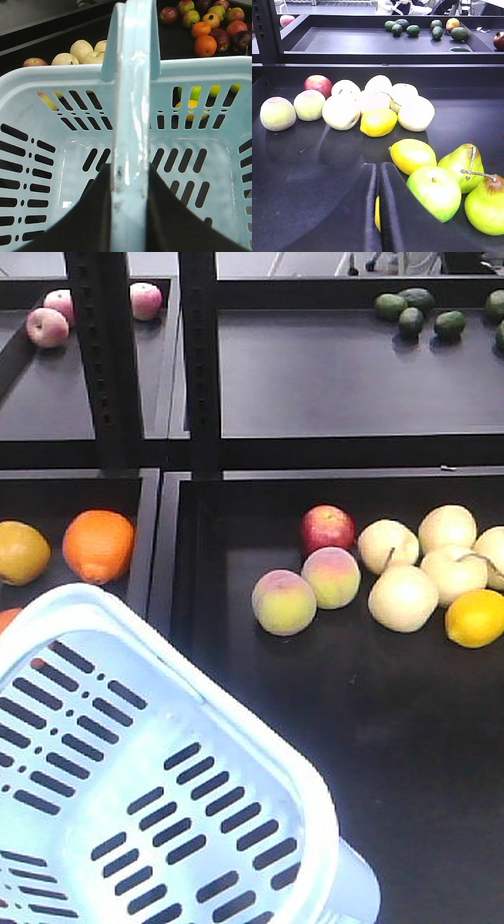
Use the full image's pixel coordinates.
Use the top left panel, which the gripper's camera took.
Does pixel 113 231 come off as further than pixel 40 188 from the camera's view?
No

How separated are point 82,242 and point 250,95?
21.2 cm

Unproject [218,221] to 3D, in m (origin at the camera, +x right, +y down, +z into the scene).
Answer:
(0.102, 0.105, 0.293)

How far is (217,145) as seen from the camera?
0.323 m

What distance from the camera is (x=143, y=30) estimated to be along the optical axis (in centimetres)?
11.0

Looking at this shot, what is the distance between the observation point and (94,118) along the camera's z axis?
0.307 meters

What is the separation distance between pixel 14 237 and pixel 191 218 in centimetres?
23.4

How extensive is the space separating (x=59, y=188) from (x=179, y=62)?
220 millimetres

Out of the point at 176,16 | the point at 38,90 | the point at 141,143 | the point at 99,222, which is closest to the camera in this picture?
the point at 99,222

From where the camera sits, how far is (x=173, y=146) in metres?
0.336

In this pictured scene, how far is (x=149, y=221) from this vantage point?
78mm

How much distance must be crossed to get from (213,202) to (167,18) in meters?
0.941

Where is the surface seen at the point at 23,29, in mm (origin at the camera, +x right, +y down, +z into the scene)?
(-342, -321, 860)

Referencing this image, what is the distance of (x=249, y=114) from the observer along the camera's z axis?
253 millimetres

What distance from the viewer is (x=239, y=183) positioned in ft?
0.964

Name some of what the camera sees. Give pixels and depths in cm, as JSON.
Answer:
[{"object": "basket", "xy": [217, 65], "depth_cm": 20.9}]

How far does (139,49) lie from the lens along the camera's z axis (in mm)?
107

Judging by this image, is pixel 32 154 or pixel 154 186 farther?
pixel 32 154
